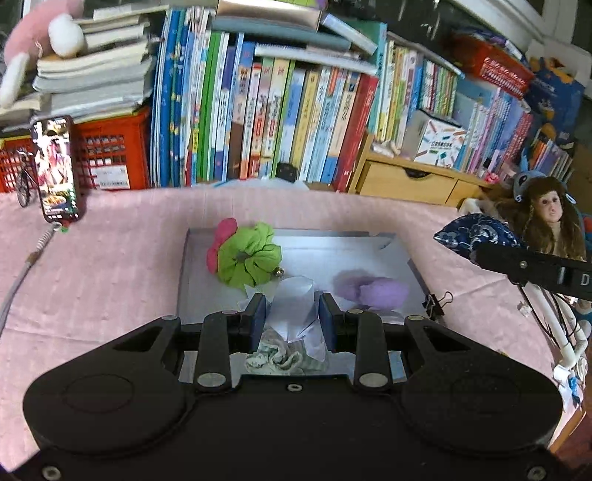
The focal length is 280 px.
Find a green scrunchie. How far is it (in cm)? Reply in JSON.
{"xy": [248, 261], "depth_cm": 29.4}
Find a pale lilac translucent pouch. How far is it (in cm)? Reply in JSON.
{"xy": [294, 307], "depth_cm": 13.6}
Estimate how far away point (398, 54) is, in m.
0.406
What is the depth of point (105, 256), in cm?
29.5
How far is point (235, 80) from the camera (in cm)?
36.6
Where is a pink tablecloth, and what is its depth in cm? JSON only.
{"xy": [122, 259], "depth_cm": 29.9}
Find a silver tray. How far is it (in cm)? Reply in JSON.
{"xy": [392, 255], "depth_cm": 39.2}
